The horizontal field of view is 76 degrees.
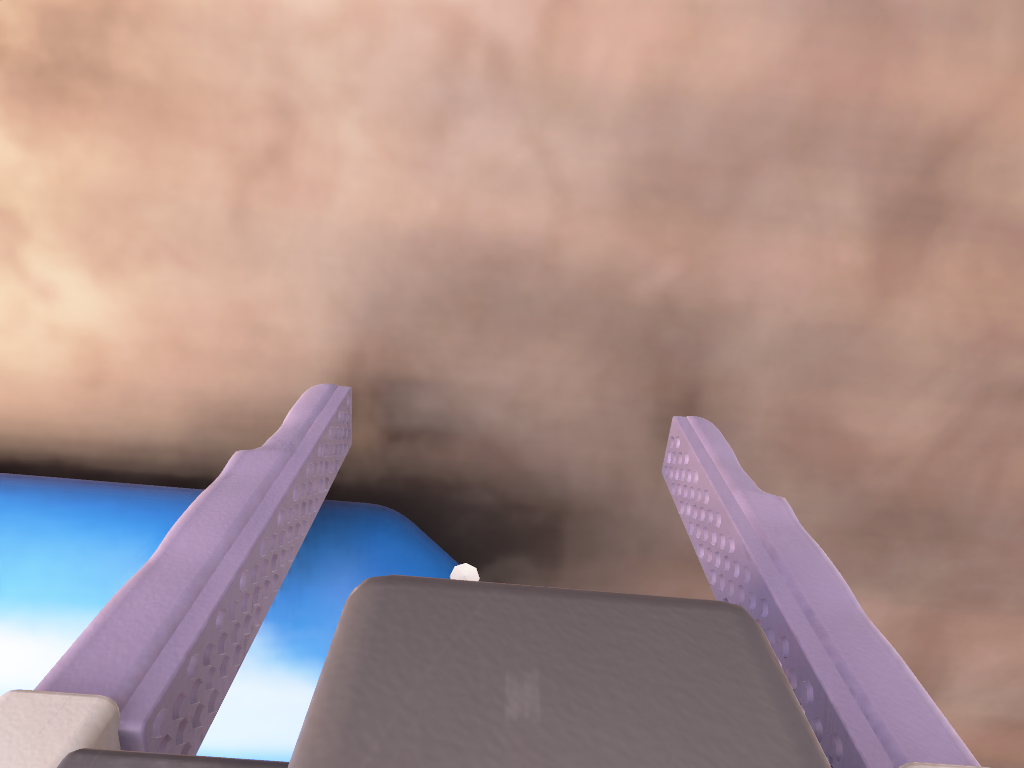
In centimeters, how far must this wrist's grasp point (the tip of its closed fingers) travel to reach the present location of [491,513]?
3.5

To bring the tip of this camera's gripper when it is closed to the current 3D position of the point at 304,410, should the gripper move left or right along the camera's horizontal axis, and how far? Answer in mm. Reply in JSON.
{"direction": "left", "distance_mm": 46}

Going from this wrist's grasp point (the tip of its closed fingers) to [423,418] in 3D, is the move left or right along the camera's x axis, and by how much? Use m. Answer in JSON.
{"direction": "left", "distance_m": 0.024}

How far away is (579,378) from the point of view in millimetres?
176

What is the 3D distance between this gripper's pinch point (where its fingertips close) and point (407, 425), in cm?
3.1

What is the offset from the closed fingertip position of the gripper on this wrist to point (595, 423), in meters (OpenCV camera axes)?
(0.023, -0.001, 0.012)

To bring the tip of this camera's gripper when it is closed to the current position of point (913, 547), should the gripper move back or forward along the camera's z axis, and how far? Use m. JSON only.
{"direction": "forward", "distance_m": 0.027}

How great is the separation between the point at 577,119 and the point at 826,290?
7.7 centimetres

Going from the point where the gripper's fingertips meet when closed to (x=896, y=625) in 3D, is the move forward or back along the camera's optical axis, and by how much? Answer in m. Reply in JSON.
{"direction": "forward", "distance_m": 0.038}

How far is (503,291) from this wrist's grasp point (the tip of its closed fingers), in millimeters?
36

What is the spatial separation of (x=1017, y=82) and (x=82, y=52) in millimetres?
212

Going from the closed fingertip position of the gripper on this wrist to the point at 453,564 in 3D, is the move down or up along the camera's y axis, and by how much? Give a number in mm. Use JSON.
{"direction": "down", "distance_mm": 34}

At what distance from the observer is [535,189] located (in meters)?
0.158

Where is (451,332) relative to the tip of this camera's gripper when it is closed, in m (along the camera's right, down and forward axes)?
(-0.016, -0.025, 0.003)

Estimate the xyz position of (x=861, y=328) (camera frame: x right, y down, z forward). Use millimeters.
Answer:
(91, -14, 170)

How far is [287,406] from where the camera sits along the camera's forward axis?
0.179 metres

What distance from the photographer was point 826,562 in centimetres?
11.1

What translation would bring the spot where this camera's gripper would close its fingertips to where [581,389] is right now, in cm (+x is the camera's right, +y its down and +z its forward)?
(1.9, -1.0, 0.9)

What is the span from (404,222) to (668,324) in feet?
0.237

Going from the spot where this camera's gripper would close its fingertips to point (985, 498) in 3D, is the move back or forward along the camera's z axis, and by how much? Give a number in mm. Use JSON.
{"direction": "forward", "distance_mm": 21}
